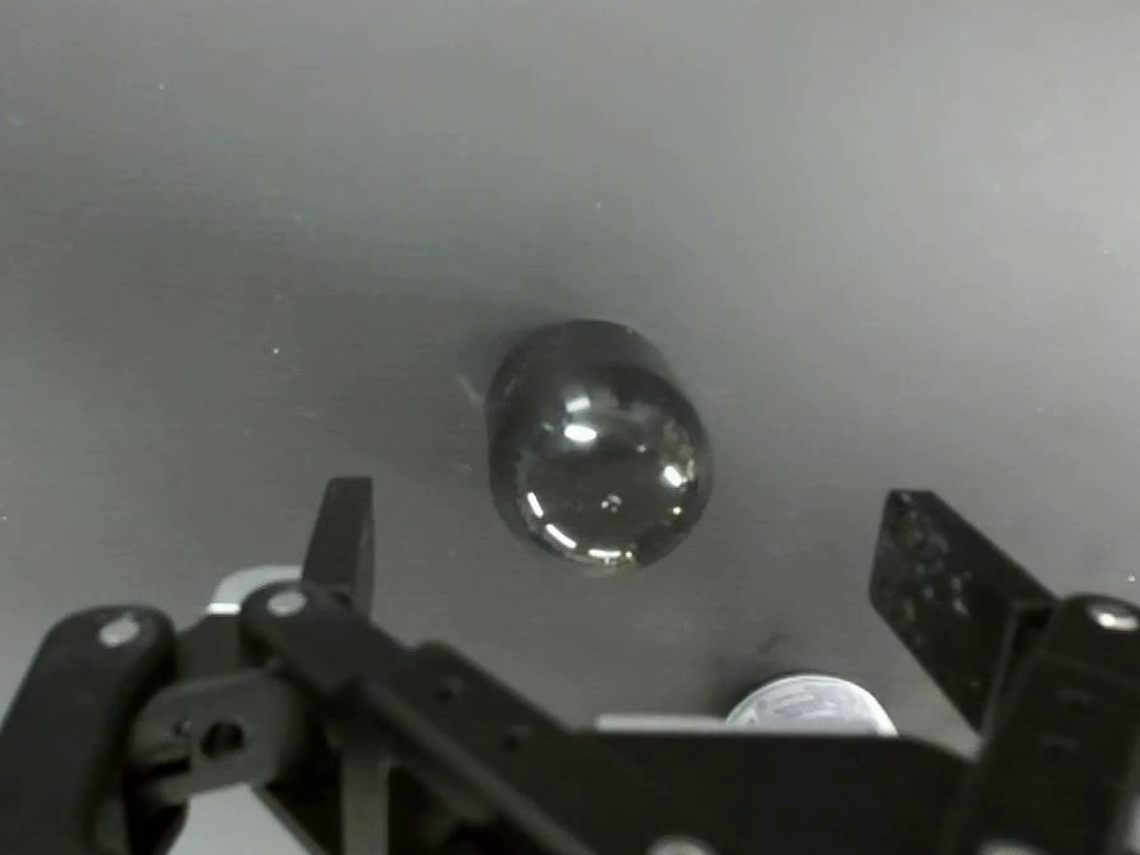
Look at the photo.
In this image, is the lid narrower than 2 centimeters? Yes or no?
no

